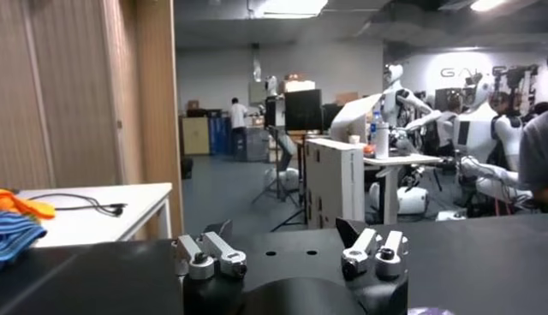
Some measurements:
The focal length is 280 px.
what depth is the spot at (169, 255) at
1.8 feet.
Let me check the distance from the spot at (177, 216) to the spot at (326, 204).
3.6 feet.
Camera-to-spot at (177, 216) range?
6.7 feet.
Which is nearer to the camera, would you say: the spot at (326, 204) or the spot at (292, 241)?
The spot at (292, 241).
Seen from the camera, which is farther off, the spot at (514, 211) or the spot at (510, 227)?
The spot at (514, 211).
